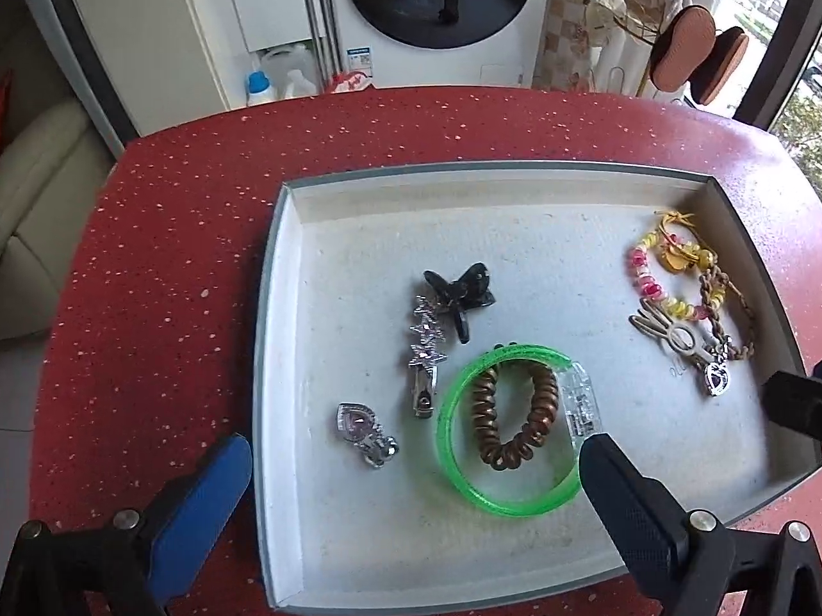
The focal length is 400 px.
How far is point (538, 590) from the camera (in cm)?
11.5
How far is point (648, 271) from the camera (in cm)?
19.9
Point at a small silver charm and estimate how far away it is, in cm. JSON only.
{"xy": [358, 426], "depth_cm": 17.0}
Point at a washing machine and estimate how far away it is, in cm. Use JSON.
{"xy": [447, 18], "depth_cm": 83.4}
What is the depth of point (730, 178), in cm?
25.5
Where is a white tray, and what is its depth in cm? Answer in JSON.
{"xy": [354, 538], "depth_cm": 15.3}
